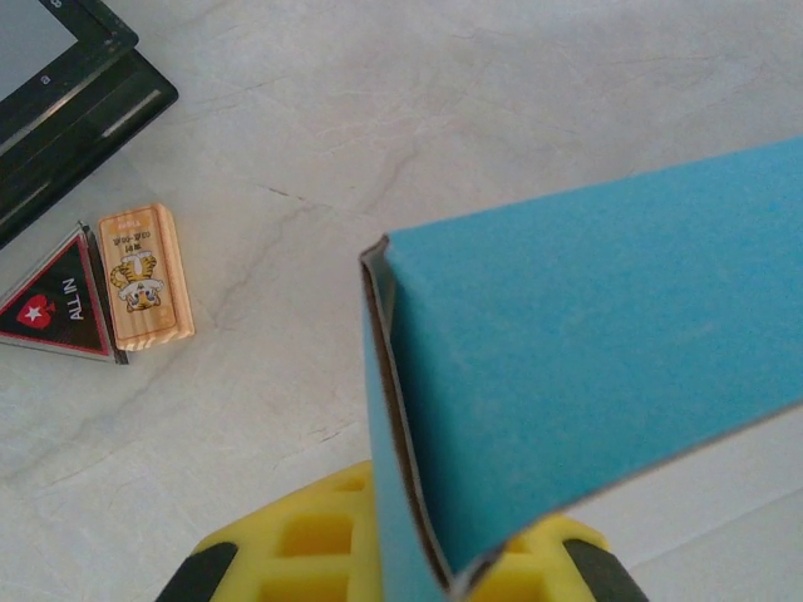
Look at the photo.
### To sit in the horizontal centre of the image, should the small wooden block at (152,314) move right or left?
Right

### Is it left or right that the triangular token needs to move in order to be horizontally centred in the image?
Right

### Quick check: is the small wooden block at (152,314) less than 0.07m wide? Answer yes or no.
Yes

